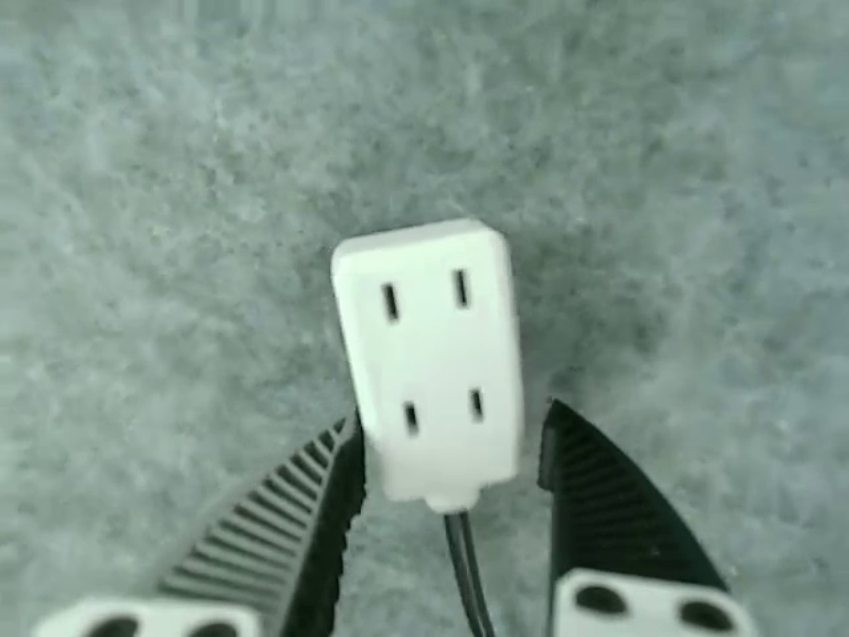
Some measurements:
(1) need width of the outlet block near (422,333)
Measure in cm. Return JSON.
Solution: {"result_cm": 2.9}
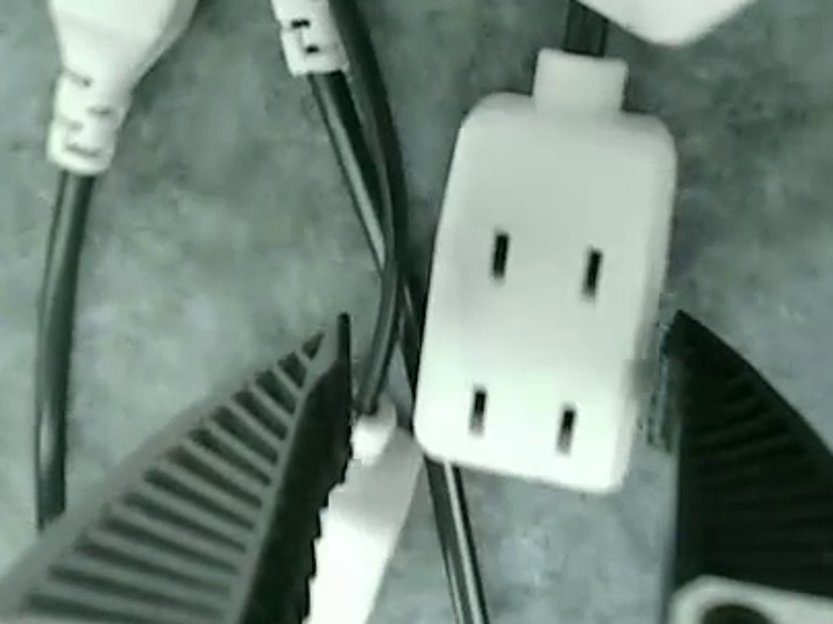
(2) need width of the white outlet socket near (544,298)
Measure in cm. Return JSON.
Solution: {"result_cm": 3.0}
